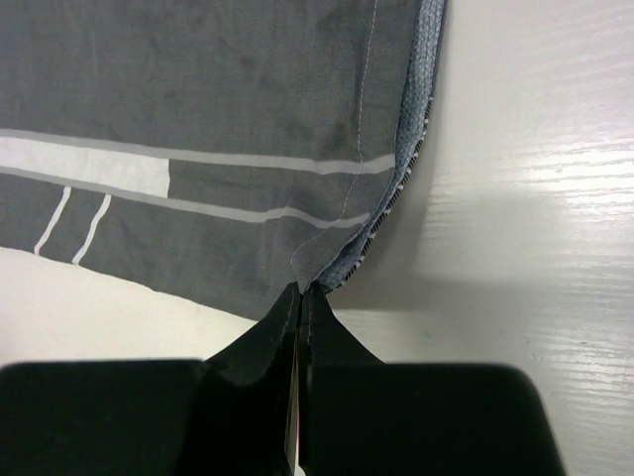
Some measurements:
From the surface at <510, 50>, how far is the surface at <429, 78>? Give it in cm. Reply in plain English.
Straight-line distance, the surface at <510, 50> to the surface at <429, 78>: 3.4 centimetres.
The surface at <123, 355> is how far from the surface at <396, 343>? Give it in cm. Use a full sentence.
The direct distance between the surface at <396, 343> and the surface at <123, 355> works out to 20.7 centimetres.
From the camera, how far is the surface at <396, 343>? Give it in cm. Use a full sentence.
The distance between the lens and the surface at <396, 343> is 18.8 centimetres.
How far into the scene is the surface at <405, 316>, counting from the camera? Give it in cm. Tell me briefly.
The surface at <405, 316> is at a depth of 18.5 centimetres.
